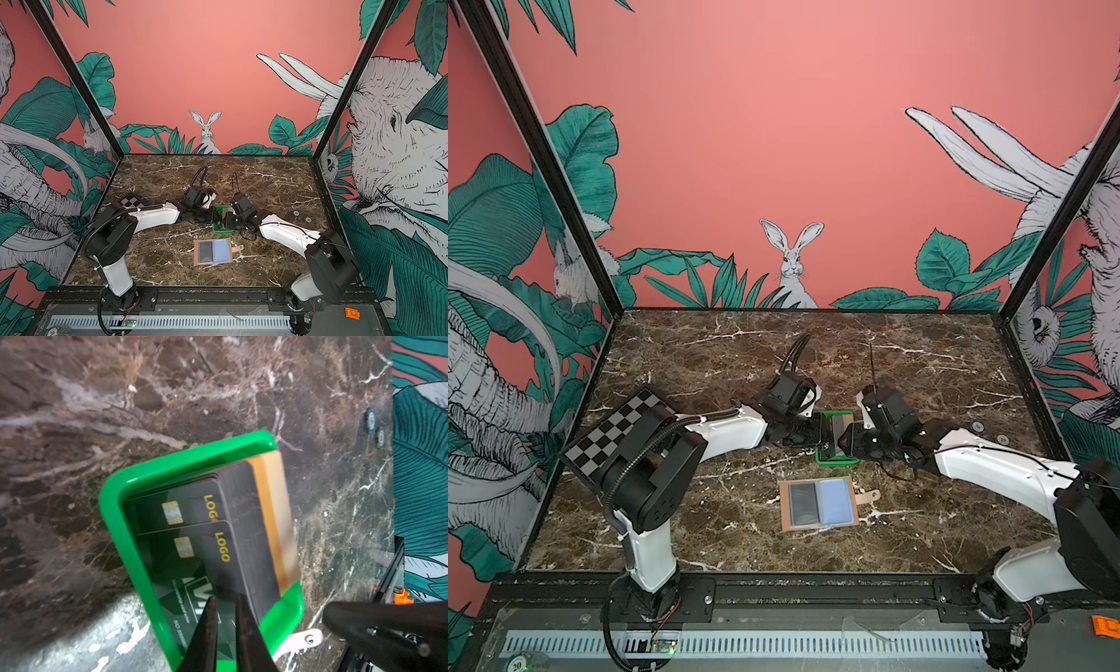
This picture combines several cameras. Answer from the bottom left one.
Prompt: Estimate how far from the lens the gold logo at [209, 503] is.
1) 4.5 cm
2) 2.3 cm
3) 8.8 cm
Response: 3)

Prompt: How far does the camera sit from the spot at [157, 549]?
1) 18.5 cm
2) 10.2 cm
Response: 2)

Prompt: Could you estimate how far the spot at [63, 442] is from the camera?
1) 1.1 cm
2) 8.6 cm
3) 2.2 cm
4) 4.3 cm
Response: 2)

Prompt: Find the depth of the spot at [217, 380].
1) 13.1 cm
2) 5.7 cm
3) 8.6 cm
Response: 1)

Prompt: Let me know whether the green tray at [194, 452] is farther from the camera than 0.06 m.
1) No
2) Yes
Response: 2)

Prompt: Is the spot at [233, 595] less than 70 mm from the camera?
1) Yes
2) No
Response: 2)

